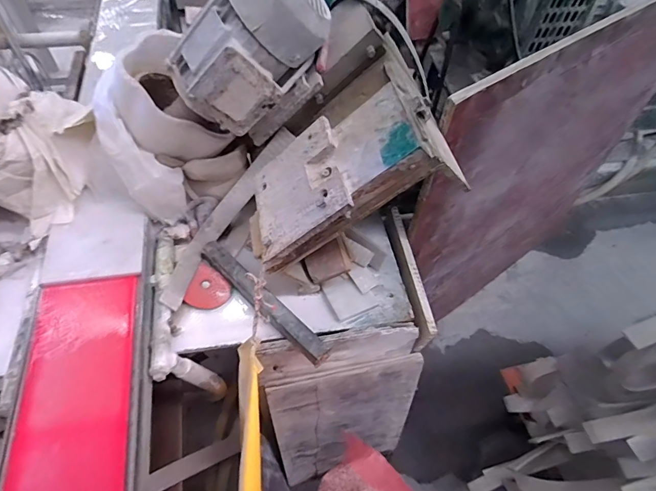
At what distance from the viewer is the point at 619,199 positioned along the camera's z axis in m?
2.244

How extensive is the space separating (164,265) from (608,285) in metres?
1.857

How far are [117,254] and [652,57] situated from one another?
4.477 feet

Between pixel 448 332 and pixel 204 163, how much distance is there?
121.3cm

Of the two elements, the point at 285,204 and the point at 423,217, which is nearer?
the point at 285,204

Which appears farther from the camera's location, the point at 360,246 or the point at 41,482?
the point at 360,246

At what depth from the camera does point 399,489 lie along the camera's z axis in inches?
25.14

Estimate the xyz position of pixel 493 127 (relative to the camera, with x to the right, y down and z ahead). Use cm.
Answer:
(29.3, -20.8, 73.4)

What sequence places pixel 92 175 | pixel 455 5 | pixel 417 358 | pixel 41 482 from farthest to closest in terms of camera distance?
1. pixel 455 5
2. pixel 417 358
3. pixel 92 175
4. pixel 41 482

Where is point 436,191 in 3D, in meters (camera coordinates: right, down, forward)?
(0.194, -0.096, 0.736)

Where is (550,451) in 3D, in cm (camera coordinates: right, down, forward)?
(56.0, 52.2, 101.6)

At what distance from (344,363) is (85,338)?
1.440 ft

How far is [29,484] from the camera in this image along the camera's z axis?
44.9 cm

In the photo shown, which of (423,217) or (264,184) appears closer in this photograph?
(264,184)

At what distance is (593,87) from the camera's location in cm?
94.3

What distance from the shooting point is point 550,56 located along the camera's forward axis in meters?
0.688

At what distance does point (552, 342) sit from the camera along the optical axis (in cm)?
160.0

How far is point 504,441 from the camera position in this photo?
1.243 metres

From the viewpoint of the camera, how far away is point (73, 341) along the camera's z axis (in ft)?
1.843

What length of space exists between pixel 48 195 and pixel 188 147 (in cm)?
25.3

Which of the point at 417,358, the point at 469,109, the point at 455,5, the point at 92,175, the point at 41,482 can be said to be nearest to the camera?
the point at 41,482

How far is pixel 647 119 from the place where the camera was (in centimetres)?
183.9
